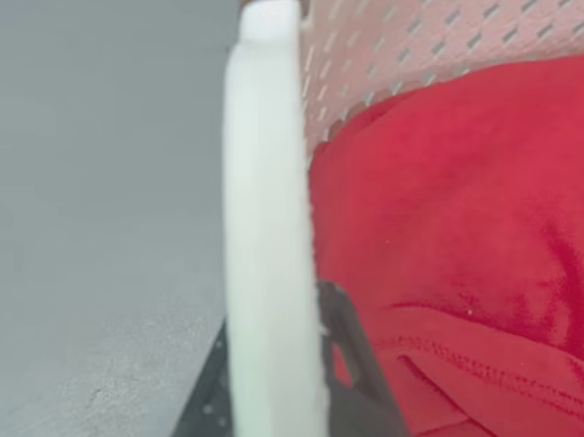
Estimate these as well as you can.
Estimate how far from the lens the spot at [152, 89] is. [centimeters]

48.5

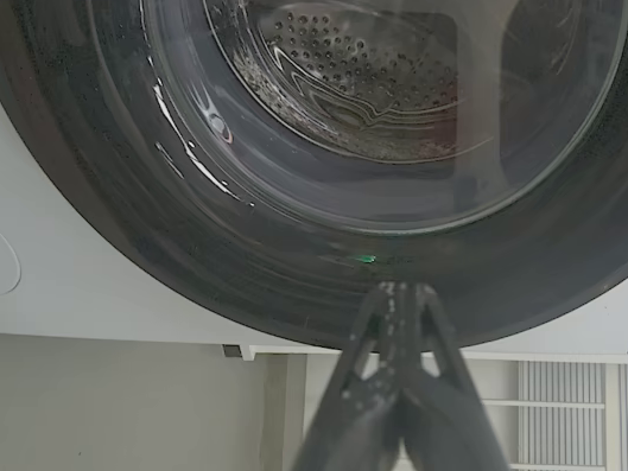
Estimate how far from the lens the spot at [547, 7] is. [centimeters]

38.4

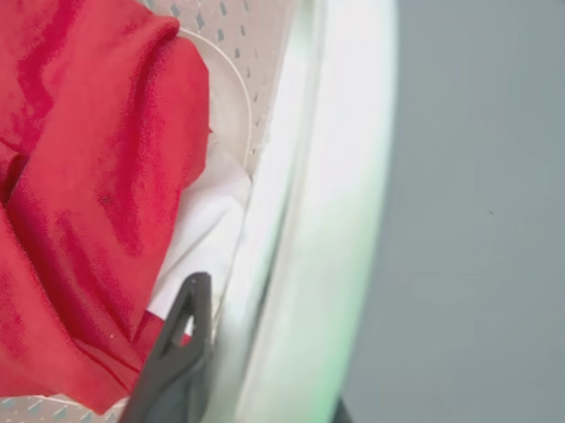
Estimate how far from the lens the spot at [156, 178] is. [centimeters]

21.4

